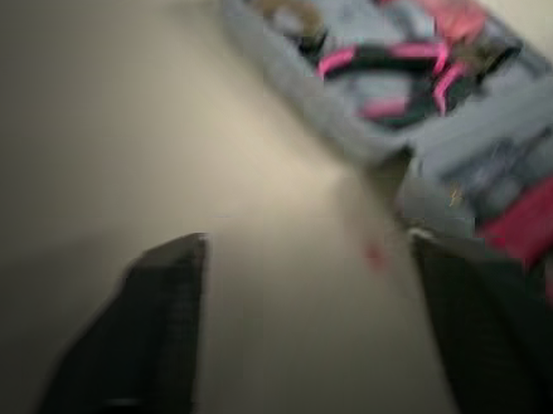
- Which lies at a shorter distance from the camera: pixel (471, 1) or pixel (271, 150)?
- pixel (271, 150)
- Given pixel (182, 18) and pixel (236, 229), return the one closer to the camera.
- pixel (236, 229)
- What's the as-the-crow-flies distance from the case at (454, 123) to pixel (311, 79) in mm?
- approx. 69 mm
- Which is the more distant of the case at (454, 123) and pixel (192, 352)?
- the case at (454, 123)
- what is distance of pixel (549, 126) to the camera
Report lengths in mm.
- approx. 266 mm
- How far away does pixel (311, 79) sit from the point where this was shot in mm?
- approx. 202 mm
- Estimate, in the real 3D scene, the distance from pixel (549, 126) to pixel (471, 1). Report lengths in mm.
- approx. 104 mm
